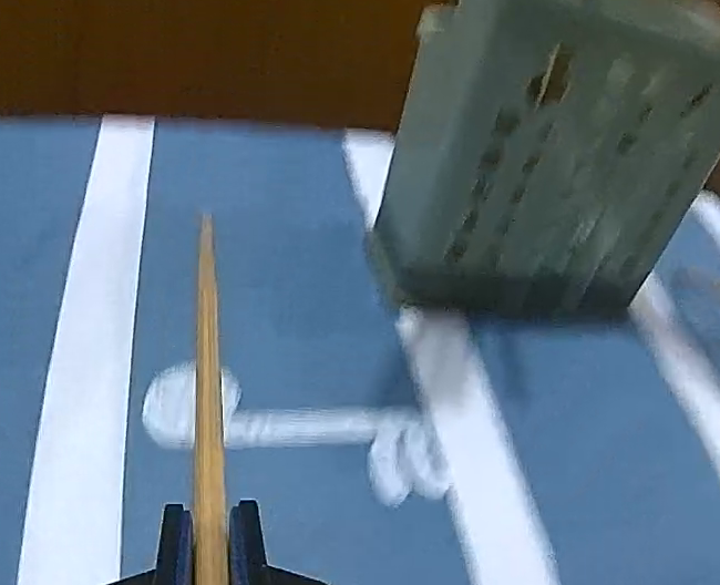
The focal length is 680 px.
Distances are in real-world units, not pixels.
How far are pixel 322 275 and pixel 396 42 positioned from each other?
4.097ft

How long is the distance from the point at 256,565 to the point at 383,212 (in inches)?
8.40

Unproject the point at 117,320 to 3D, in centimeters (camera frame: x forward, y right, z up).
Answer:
(24.0, -8.8, -1.0)

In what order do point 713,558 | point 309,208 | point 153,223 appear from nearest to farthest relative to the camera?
point 713,558
point 153,223
point 309,208

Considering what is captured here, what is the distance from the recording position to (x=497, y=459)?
0.234 metres

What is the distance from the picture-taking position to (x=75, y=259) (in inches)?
10.24

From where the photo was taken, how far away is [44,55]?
1.205 metres

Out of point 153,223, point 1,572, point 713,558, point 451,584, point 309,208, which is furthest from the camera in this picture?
point 309,208

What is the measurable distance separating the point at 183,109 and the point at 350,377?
49.77 inches

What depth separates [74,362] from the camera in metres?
0.220

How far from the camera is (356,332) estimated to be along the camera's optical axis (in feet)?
0.872

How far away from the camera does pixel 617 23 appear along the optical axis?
20.6 cm

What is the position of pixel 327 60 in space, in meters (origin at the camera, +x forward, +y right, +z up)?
(1.398, -0.054, 0.492)

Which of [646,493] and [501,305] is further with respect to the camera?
[501,305]

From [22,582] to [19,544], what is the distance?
12mm

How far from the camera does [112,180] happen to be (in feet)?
1.006

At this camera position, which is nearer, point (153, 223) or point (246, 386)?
point (246, 386)

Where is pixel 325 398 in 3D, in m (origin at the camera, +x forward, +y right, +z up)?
(0.237, -0.012, -0.037)

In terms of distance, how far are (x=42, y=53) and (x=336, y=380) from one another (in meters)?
1.243

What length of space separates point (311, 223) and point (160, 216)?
0.069 metres

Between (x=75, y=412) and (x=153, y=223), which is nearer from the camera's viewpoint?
(x=75, y=412)

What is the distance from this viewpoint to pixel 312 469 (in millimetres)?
212

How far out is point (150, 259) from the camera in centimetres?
27.1
